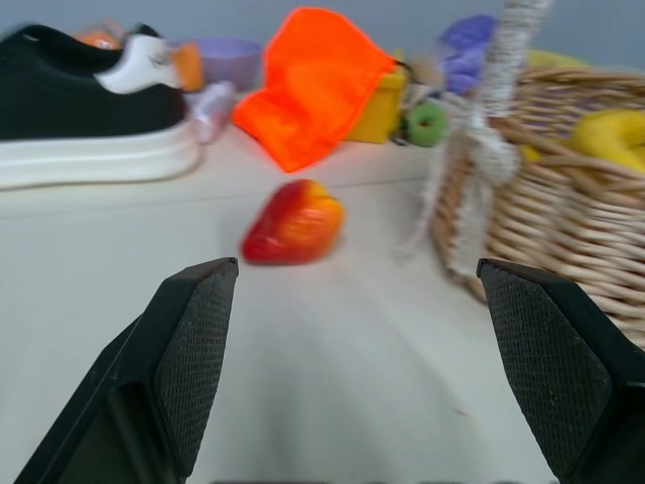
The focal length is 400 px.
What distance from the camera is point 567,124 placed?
32.3 cm

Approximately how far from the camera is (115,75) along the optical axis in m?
0.28

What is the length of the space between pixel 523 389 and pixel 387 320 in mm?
152

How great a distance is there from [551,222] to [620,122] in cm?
9.3

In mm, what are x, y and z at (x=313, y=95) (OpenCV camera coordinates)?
(-8, -142, 382)

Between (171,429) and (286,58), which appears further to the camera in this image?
(286,58)

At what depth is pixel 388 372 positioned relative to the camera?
202mm

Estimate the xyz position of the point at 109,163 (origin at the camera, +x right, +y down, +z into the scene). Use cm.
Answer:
(-16.8, -6.3, 31.3)

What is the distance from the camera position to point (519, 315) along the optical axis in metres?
0.08

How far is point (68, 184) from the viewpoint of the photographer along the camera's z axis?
0.33 metres

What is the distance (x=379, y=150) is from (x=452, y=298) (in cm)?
22.5

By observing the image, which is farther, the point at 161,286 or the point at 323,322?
the point at 323,322

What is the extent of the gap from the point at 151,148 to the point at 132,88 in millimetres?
48

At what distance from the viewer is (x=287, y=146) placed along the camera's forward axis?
37.4 centimetres

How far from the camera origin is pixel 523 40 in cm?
18.1

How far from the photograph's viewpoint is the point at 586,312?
6.9 centimetres

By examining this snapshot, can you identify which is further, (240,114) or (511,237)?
(240,114)

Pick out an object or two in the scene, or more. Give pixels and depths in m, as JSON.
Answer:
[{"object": "orange cloth", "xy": [314, 83], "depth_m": 0.387}]
